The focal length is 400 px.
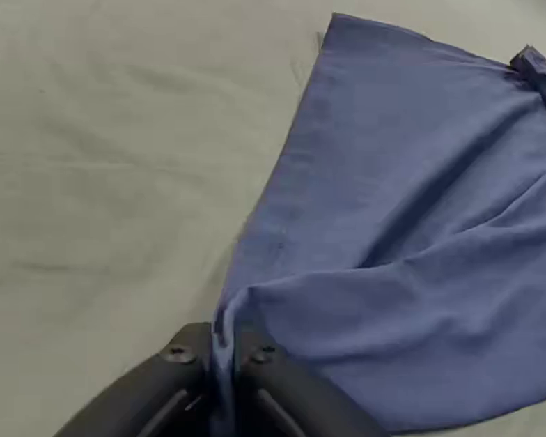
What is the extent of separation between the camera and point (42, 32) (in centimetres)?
34.7

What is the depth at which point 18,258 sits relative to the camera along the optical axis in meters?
0.176

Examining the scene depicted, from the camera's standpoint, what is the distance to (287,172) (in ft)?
0.783

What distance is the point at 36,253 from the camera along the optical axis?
0.180 m

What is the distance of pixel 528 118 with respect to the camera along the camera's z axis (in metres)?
0.313

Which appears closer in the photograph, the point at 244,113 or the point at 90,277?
the point at 90,277

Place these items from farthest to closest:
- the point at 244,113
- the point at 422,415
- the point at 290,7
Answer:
1. the point at 290,7
2. the point at 244,113
3. the point at 422,415

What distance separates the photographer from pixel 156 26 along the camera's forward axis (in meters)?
0.370

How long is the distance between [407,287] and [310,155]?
0.117 metres

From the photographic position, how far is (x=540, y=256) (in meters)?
0.182

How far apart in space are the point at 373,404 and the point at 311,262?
0.078 m

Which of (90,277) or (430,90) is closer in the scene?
(90,277)

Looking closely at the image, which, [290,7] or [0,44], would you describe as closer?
[0,44]

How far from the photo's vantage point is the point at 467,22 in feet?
1.681

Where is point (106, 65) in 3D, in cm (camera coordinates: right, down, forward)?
(-14.6, -13.3, 30.8)

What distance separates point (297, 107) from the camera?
0.290 m

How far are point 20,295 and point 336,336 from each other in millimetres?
145

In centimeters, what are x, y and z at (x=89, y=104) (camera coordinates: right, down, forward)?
(-13.8, -8.3, 26.7)

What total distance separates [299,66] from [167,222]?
0.677 ft

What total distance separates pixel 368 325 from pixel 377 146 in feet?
0.486

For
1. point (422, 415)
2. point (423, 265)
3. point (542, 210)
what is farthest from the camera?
point (542, 210)

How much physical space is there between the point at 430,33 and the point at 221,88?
12.40 inches

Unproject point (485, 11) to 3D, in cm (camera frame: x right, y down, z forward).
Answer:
(39.3, -34.7, 58.1)
